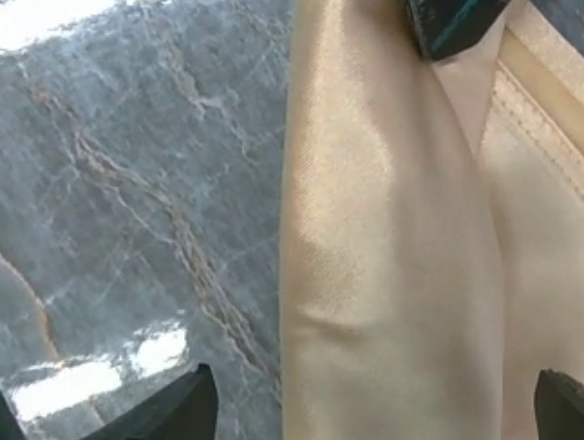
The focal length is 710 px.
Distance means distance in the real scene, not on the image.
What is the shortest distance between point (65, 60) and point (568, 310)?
0.14 meters

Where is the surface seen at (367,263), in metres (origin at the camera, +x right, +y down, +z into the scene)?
(0.016, 0.009, 0.151)

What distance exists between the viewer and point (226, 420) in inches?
7.38

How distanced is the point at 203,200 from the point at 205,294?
0.02 meters

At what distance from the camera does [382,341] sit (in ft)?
0.50

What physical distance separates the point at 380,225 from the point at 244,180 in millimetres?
42

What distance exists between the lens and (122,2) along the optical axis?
17.3cm

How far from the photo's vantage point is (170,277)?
0.18 m

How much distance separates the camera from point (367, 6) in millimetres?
151

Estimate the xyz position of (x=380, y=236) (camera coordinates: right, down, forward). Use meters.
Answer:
(0.019, 0.004, 0.150)

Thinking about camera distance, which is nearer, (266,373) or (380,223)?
(380,223)

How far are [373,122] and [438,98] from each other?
0.062ft

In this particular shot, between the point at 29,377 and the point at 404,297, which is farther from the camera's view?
the point at 29,377

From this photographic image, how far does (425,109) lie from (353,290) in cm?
4.2

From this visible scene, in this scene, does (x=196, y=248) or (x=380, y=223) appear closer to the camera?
(x=380, y=223)

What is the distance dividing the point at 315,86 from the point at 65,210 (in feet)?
0.23

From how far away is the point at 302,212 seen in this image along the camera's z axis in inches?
6.03

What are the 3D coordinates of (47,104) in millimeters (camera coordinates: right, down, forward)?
(-56, -27, 177)

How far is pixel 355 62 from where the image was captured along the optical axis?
150mm

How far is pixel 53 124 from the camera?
178 millimetres

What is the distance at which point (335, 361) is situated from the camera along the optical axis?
0.505 feet
